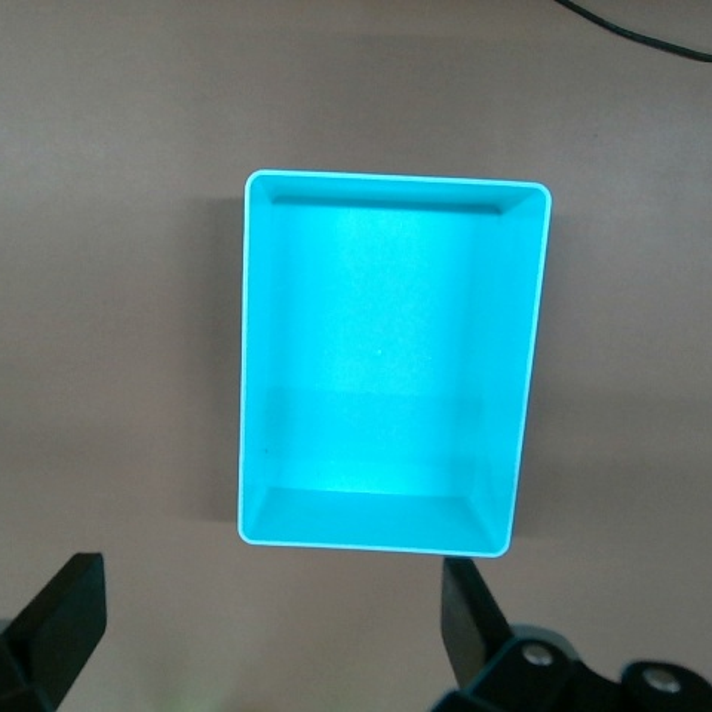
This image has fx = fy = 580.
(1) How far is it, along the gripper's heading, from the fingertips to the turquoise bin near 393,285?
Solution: 39.9 centimeters forward.
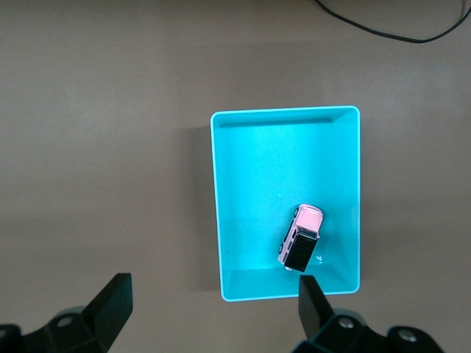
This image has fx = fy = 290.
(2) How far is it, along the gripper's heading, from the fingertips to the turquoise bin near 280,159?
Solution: 39.6 centimeters forward.
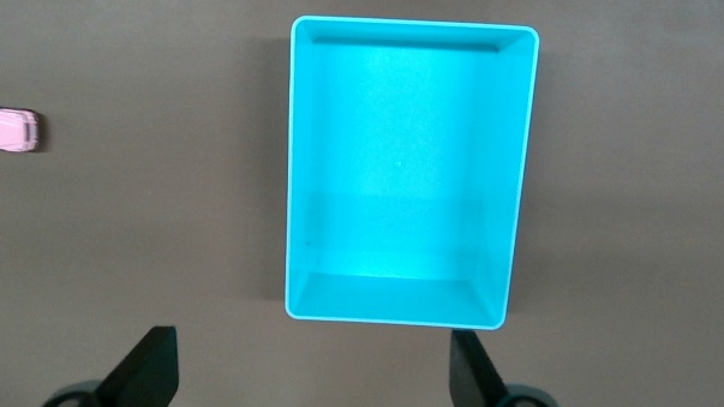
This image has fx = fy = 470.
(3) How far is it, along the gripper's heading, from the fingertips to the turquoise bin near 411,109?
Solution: 39.9 centimeters forward.
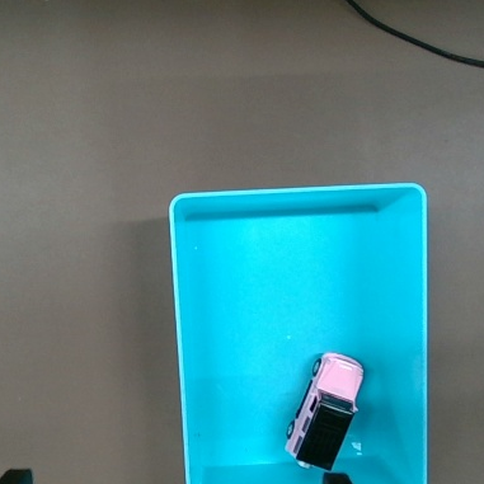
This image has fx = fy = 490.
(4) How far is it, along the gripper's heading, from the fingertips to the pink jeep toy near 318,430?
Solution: 33.8 centimeters forward.
